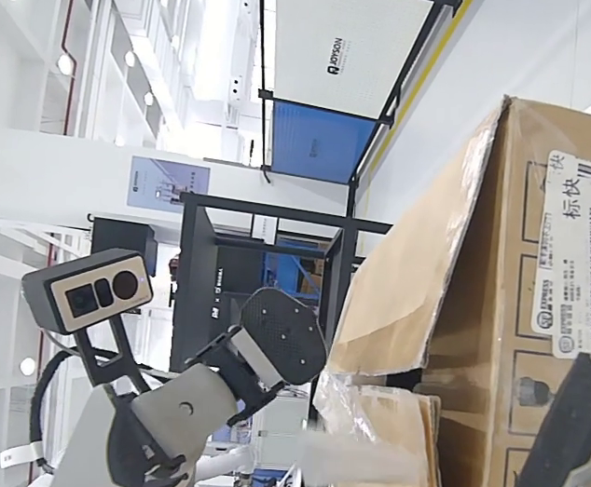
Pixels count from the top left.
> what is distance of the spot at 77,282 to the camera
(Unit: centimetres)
27.5
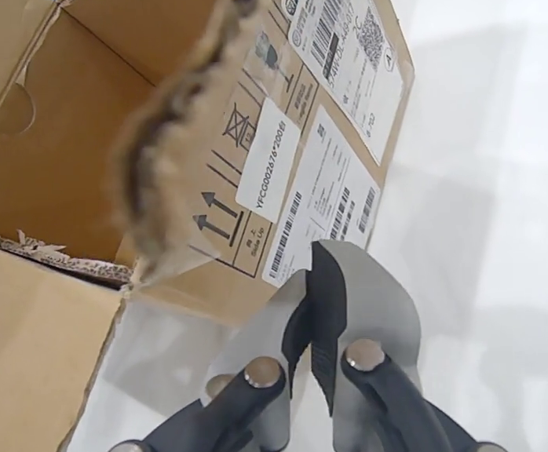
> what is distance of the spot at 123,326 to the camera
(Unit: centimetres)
40.4
